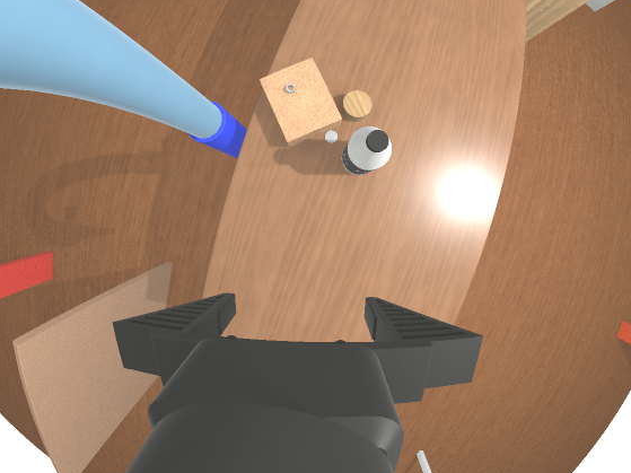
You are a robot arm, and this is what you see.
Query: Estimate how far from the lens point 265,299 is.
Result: About 61.1cm.
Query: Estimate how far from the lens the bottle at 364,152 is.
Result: About 40.4cm.
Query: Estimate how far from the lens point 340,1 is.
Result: About 51.4cm.
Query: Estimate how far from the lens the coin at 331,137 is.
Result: About 56.0cm.
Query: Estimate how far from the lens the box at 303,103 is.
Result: About 50.1cm.
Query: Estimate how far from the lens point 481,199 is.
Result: About 57.5cm.
